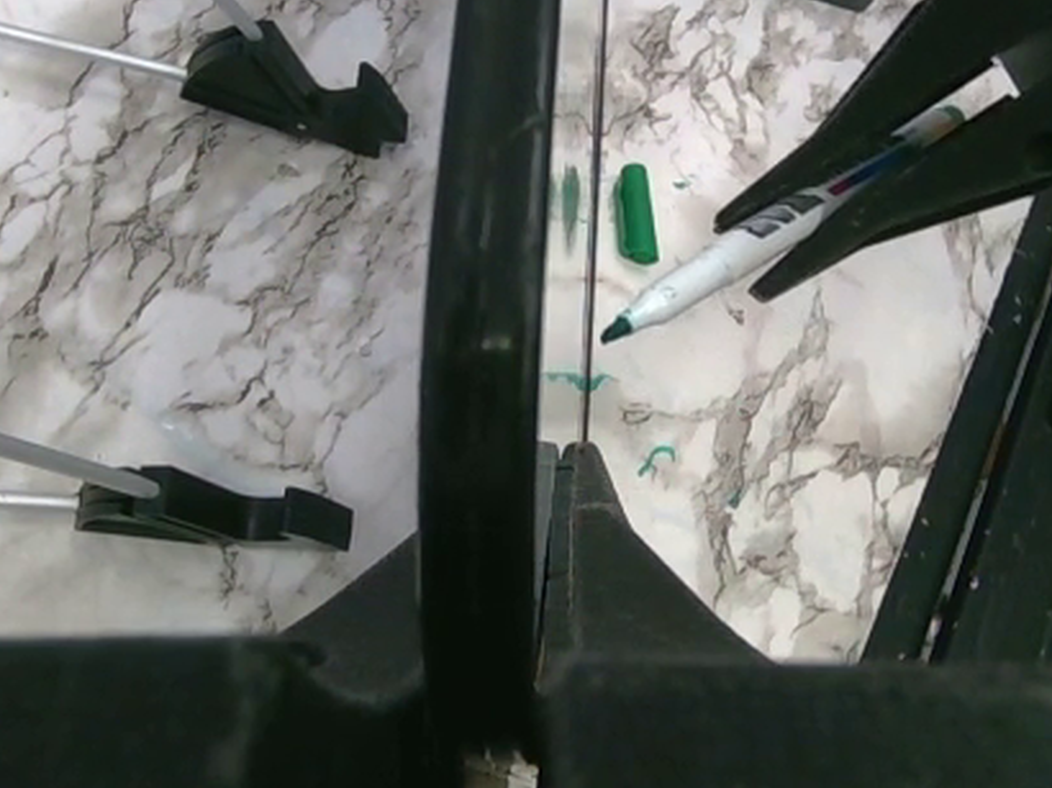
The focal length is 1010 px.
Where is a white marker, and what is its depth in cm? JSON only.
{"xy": [763, 237], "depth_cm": 21.1}
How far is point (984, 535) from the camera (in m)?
0.426
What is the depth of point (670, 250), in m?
0.410
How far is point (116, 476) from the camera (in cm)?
24.4
